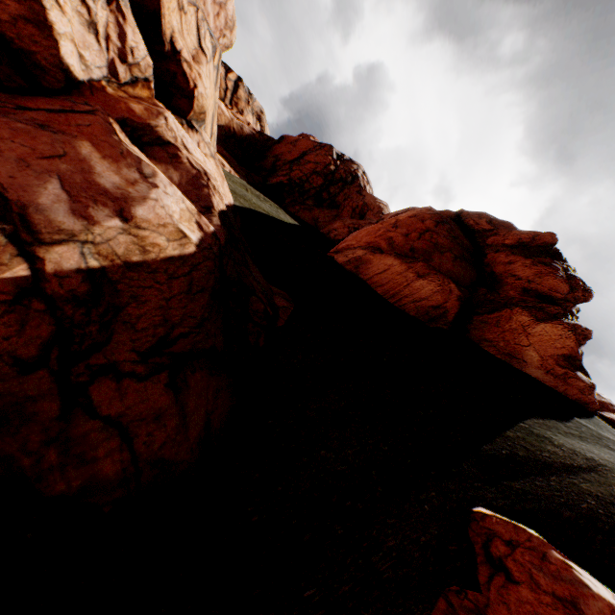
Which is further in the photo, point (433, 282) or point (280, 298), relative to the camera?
point (433, 282)

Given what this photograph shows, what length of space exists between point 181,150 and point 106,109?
73.1 inches

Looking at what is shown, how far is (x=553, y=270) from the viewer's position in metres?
14.3

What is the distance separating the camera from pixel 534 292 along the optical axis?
46.7ft

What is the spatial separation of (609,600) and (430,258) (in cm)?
1363

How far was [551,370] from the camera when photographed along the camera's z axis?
1166cm

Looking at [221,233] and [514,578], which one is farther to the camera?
[221,233]

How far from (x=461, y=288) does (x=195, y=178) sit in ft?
42.2

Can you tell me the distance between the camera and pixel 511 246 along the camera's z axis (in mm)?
15508

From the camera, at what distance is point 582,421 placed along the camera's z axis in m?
9.40

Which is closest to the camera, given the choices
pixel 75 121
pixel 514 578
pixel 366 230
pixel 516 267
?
pixel 514 578

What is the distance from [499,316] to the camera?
1359cm

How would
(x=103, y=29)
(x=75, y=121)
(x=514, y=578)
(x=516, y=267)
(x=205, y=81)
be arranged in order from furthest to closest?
(x=516, y=267) > (x=205, y=81) > (x=103, y=29) > (x=75, y=121) > (x=514, y=578)

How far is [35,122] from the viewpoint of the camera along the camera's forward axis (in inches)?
247

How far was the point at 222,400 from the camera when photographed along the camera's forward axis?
274 inches

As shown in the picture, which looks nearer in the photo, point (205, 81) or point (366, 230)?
point (205, 81)

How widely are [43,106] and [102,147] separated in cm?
210

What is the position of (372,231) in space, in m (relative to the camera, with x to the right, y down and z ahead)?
(3.80, -4.47, 18.00)

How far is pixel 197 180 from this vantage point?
8.51 m

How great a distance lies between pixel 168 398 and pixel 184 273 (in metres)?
2.51

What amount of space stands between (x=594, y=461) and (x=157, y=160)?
1295 cm

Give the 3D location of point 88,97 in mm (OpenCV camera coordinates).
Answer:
(-5446, -5230, 7660)

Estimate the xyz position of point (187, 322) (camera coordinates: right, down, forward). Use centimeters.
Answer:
(-254, 32, 652)
